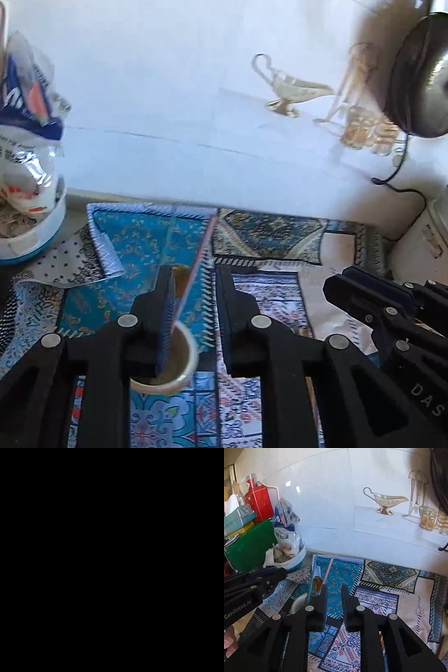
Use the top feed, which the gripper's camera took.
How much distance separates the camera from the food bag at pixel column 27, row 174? 24.3 centimeters
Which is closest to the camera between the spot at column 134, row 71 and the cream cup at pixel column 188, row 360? the cream cup at pixel column 188, row 360
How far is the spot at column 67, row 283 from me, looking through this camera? 31.6 centimeters
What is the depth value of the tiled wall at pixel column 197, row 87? 30.6 centimeters
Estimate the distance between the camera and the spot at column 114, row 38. 23.8 centimeters
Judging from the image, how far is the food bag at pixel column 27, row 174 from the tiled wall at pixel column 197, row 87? 25.1 centimeters
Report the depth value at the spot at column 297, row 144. 38.4 centimeters
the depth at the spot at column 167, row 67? 28.1 centimeters
